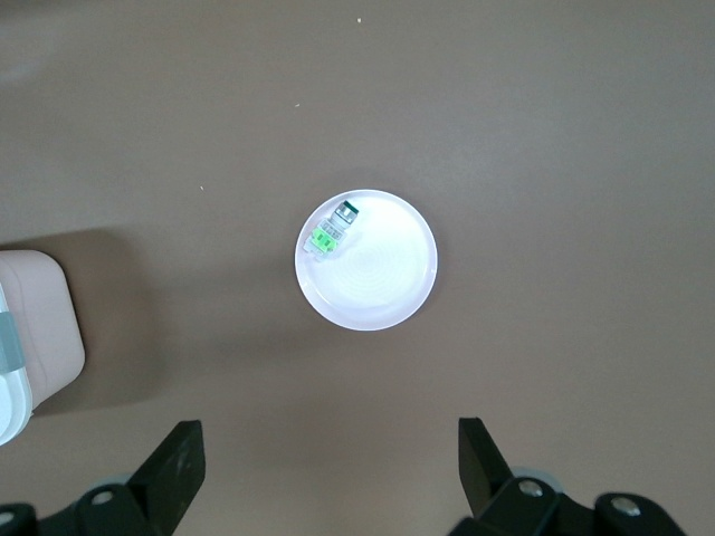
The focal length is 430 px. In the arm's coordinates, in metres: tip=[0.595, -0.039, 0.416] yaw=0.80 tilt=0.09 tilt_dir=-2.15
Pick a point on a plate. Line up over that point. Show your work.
Plate: pixel (375, 279)
Spot straight below the gripper: (376, 272)
Offset right in the image: about -0.001 m
Offset up in the image: about -0.009 m
Image right, in the arm's axes = (cos(yaw), sin(yaw)) = (cos(0.80), sin(0.80)) = (0.697, 0.717)
Image up, in the arm's axes = (-sin(yaw), cos(yaw)) = (-0.717, 0.697)
Move = offset right * image right + offset up * image up = -0.001 * (0.697, 0.717) + (-0.009) * (-0.717, 0.697) = (0.006, -0.007) m
Target = tip + move = (0.595, -0.039) + (0.006, -0.007) = (0.601, -0.046) m
Distance to move = sqrt(0.006^2 + (-0.007)^2) = 0.009 m
Lined up already (within 0.02 m)? 0.009 < 0.02, so yes
